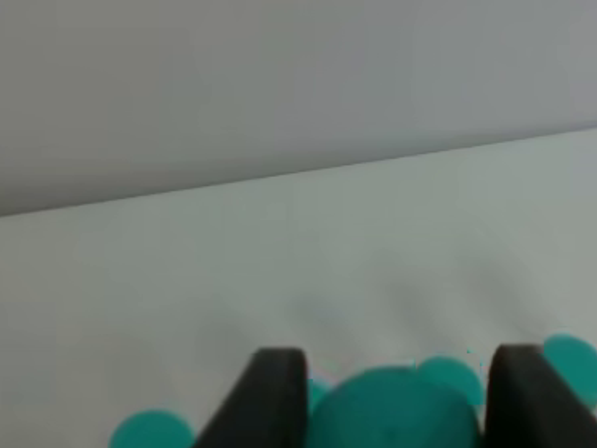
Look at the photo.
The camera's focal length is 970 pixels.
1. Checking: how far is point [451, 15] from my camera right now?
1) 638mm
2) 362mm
2)
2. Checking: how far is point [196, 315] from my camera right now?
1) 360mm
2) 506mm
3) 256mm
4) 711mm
1)
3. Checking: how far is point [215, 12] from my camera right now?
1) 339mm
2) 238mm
1)
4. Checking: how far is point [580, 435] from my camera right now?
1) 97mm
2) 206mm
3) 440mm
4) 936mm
1)
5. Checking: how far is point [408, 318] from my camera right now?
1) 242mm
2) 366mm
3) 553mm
2)
